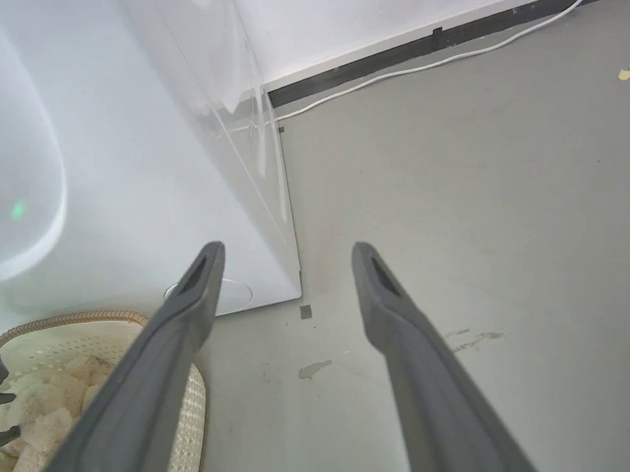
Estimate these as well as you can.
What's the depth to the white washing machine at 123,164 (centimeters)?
The white washing machine at 123,164 sits about 22.6 cm away.
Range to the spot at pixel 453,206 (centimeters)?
Its depth is about 52.3 cm.
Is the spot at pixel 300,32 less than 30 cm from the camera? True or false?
False
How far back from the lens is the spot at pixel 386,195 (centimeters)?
Around 56.3 cm.
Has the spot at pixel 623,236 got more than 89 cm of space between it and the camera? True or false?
False
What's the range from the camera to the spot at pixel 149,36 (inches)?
Roughly 6.8 in.
